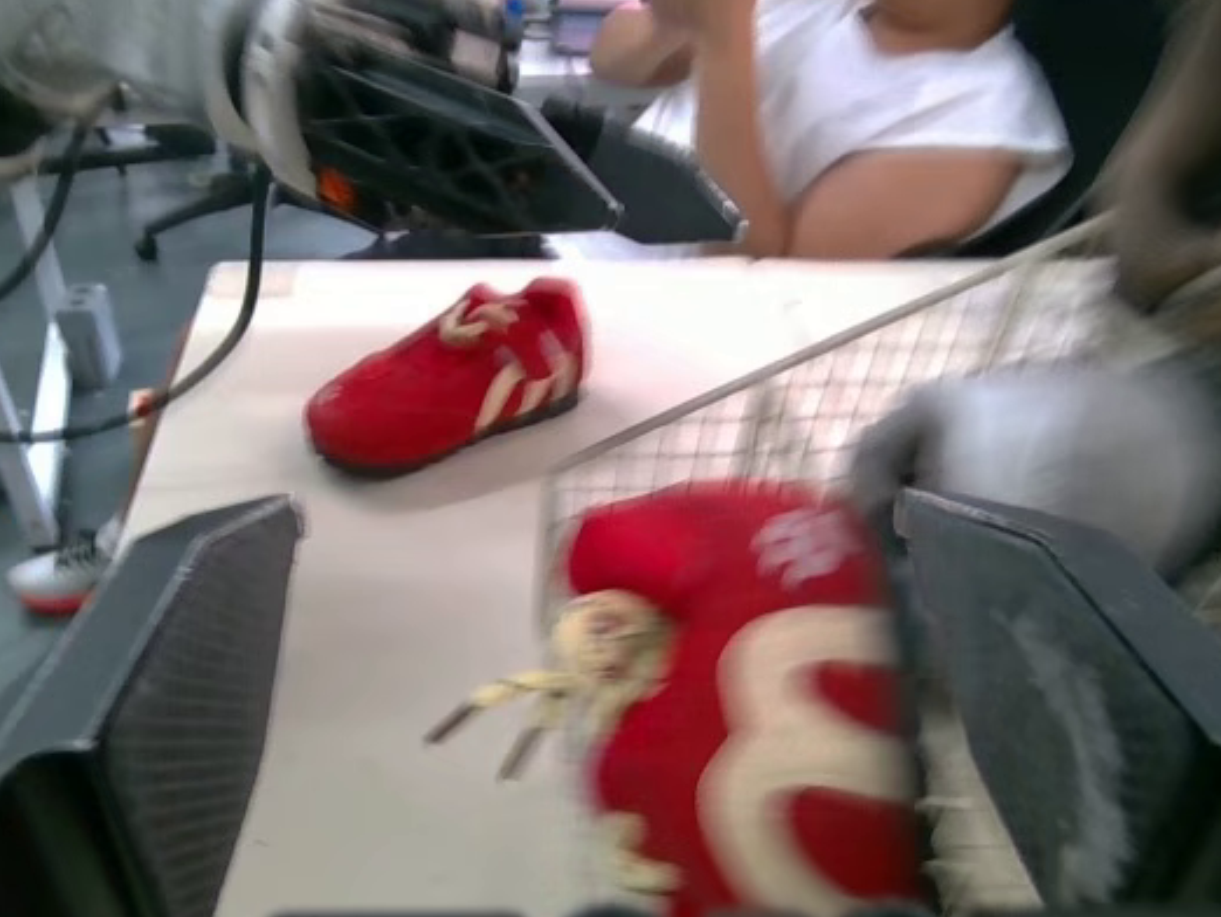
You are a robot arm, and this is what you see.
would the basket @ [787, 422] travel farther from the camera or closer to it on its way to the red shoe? farther
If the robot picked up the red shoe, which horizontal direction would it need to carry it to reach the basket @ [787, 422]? right
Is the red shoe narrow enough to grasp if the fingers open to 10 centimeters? yes
